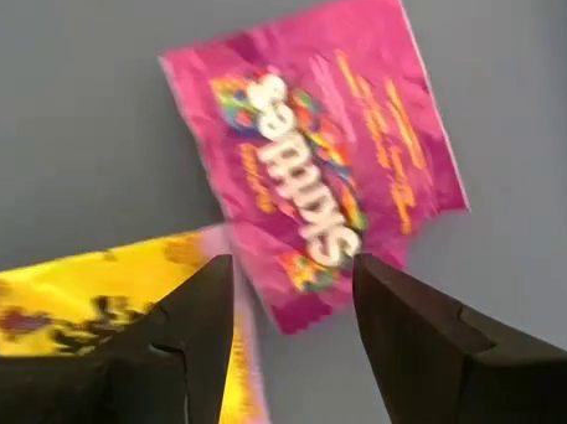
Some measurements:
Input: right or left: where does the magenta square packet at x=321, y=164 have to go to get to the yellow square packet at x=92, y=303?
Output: left
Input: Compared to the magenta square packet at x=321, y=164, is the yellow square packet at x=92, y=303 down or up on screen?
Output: down
